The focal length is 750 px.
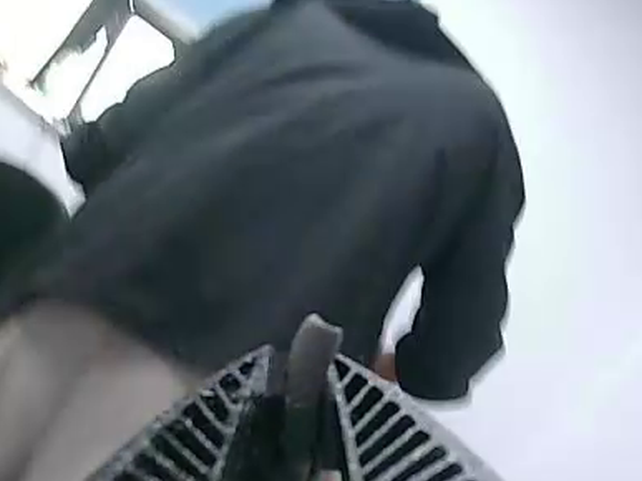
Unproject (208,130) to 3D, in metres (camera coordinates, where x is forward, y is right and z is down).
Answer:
(0.732, -0.108, -0.106)

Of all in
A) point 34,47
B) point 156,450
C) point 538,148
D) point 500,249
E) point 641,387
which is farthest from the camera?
point 34,47

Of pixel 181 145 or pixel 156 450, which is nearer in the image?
pixel 156 450

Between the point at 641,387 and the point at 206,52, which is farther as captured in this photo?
the point at 641,387

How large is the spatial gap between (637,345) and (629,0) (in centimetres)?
79.9

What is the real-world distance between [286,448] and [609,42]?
6.040 ft

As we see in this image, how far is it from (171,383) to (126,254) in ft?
0.40

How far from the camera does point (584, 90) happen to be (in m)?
1.76

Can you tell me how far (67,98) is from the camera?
201.8cm

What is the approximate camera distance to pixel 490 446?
5.306ft

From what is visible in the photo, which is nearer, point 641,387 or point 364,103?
point 364,103

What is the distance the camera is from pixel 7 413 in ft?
2.22

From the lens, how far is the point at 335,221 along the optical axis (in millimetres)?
684

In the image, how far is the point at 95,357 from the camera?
687 millimetres

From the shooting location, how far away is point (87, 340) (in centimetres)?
69.0

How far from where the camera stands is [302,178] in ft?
2.26

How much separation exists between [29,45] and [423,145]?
1.71 m

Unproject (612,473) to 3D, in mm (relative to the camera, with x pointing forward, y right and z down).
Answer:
(1542, 606, 484)

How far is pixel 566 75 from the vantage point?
70.23 inches

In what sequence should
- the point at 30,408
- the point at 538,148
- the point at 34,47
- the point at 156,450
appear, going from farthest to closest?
the point at 34,47 → the point at 538,148 → the point at 30,408 → the point at 156,450

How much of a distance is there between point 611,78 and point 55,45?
4.625ft

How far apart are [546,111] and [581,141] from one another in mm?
108

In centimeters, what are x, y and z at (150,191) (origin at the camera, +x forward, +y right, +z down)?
(69.8, -15.7, -4.5)
